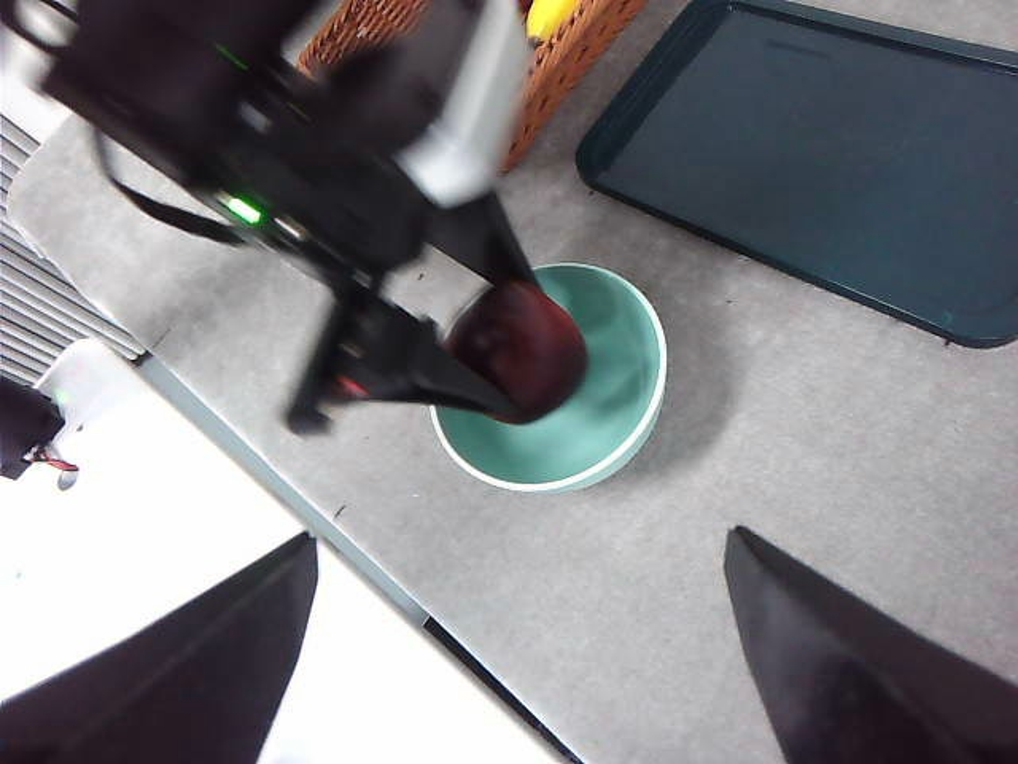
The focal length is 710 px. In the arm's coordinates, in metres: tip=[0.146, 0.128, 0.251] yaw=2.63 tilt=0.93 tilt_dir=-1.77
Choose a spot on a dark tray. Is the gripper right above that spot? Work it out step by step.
Dark tray: at (839, 147)
Where the gripper would land: (719, 688)
Error right in the image ≈ 0.099 m
Error up in the image ≈ 0.270 m
Image right, in the arm's axes = (cos(yaw), sin(yaw)) = (cos(2.63), sin(2.63)) = (-0.872, 0.490)
Image up, in the arm's axes = (-sin(yaw), cos(yaw)) = (-0.490, -0.872)
Move = error right × image right + error up × image up = 0.099 × (-0.872, 0.490) + 0.270 × (-0.490, -0.872) = (-0.219, -0.187) m
Target = tip + move = (0.146, 0.128) + (-0.219, -0.187) = (-0.073, -0.059) m
Length of the move = √((-0.219)² + (-0.187)²) = 0.288 m
Lined up (within 0.02 m)? 0.288 ≥ 0.02, so no
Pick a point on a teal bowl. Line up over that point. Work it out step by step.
Teal bowl: at (584, 441)
Where the gripper would land: (719, 688)
Error right in the image ≈ -0.051 m
Error up in the image ≈ 0.115 m
Image right, in the arm's axes = (cos(yaw), sin(yaw)) = (cos(2.63), sin(2.63)) = (-0.872, 0.490)
Image up, in the arm's axes = (-sin(yaw), cos(yaw)) = (-0.490, -0.872)
Move = error right × image right + error up × image up = -0.051 × (-0.872, 0.490) + 0.115 × (-0.490, -0.872) = (-0.012, -0.125) m
Target = tip + move = (0.146, 0.128) + (-0.012, -0.125) = (0.134, 0.003) m
Length of the move = √((-0.012)² + (-0.125)²) = 0.126 m
Already lined up (within 0.02 m)? 0.126 ≥ 0.02, so no
